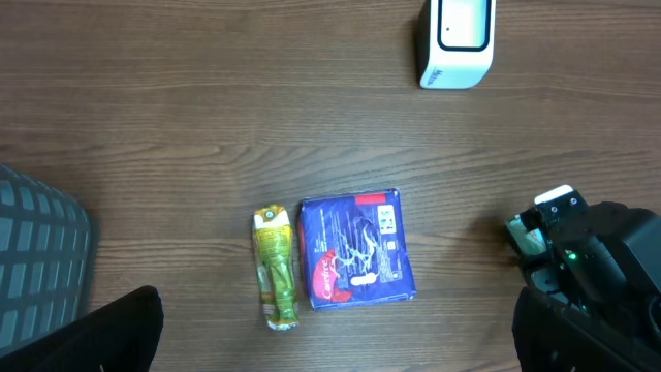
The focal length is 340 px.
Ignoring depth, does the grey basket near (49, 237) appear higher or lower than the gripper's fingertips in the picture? higher
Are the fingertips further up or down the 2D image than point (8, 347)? up
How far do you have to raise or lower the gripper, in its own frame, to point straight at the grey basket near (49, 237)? down by 4.3 in
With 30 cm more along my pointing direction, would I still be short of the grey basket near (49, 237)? no
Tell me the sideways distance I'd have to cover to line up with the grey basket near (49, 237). left by 10.5 in
